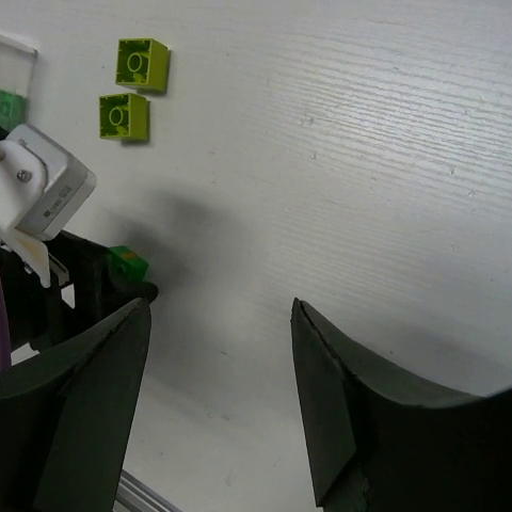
Input: For a grab at the centre of this view, which way should the robot correct to get the green brick @ <6, 106>, right or left?
Output: left
Input: If the green brick @ <6, 106> were pushed directly toward the centre of the photo, which way would it move in the image, right or left?
Output: right
Input: Which side of the image has the green lego @ <142, 58> in it, left or right?
Output: left
